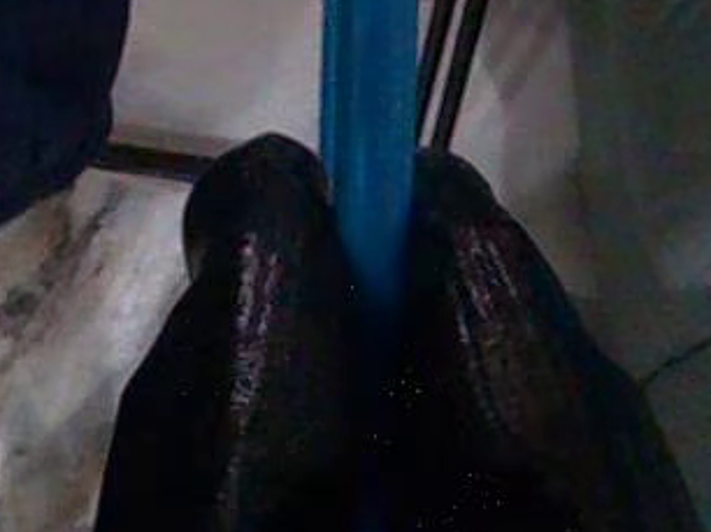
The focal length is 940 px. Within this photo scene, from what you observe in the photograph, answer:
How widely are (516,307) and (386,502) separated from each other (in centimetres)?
1.9

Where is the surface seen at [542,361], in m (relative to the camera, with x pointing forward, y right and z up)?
(0.065, 0.012, -0.006)

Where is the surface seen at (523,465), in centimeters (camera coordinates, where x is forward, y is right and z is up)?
(6.2, 1.0, -1.2)

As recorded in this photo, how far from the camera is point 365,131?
74 millimetres

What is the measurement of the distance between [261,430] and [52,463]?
761 mm

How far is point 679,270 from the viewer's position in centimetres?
56.7

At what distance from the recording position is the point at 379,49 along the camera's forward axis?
73 millimetres

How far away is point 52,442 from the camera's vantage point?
77.3cm

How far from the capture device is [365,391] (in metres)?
0.076

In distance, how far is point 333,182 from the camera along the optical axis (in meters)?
0.077

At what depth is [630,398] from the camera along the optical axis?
6.8cm

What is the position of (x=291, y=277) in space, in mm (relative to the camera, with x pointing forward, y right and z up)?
(69, -5, -1)

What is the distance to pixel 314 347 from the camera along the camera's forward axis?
2.63 inches

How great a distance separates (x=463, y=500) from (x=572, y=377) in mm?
11

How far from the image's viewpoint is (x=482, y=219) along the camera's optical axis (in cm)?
7.4

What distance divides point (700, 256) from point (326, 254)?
51.4 cm
